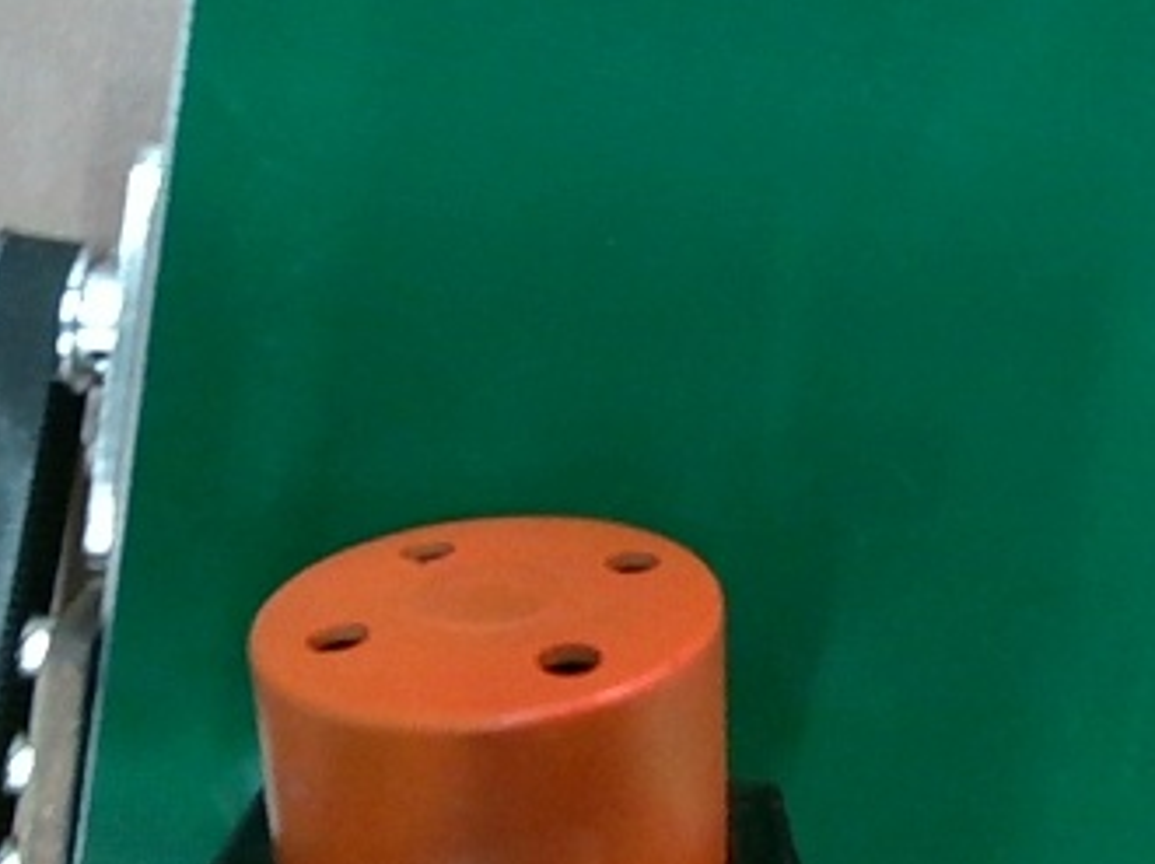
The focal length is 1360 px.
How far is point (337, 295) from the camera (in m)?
0.157
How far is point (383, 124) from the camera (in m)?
0.156
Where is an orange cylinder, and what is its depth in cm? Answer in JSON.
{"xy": [491, 694], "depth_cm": 11.4}
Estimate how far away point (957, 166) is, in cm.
16.5
